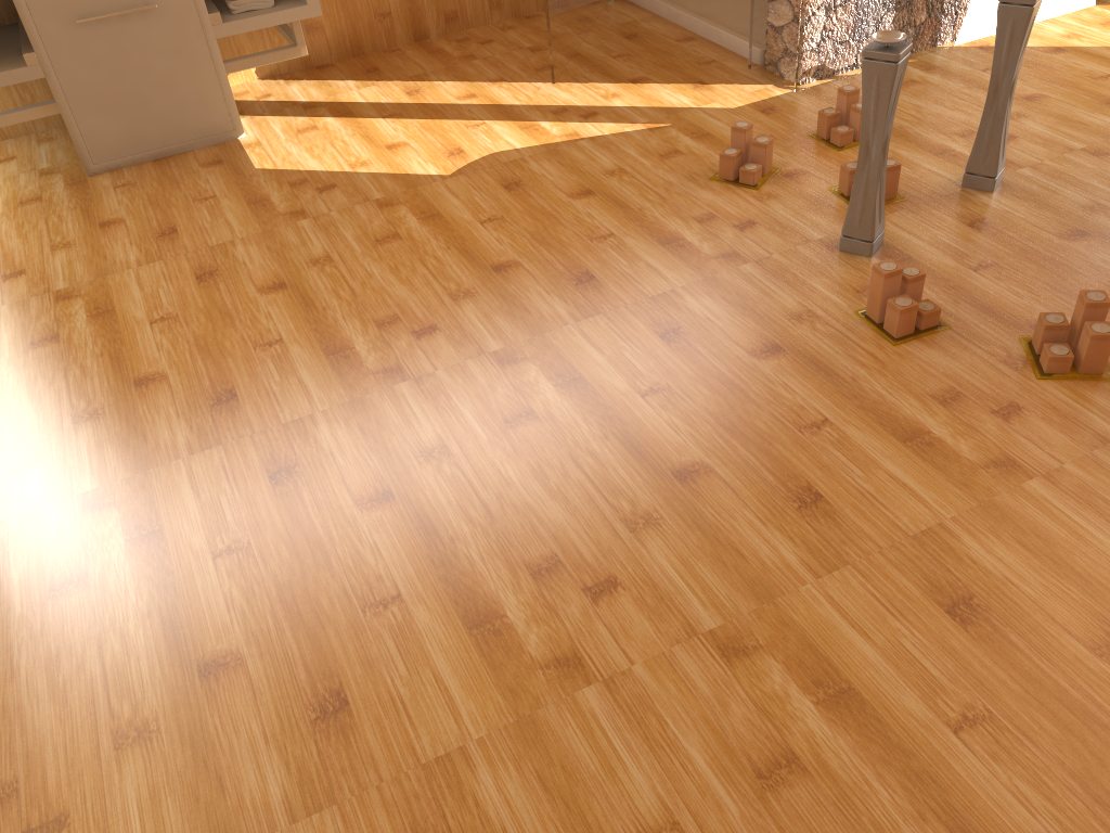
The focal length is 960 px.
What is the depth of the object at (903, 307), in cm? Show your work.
Endpoints: (858, 311), (940, 310)
Real size ≈ 16.7 cm
Size in pixels = √((940 - 858)² + (311 - 310)²) = 82 px
Distance from the camera = focal length · real size / size in pixels = 960 · 16.7 / 82 = 195.5 cm
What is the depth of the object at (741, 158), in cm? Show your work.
Endpoints: (744, 121), (745, 186)
Real size ≈ 17.0 cm
Size in pixels = √((745 - 744)² + (186 - 121)²) = 65 px
Distance from the camera = focal length · real size / size in pixels = 960 · 17.0 / 65 = 251.1 cm
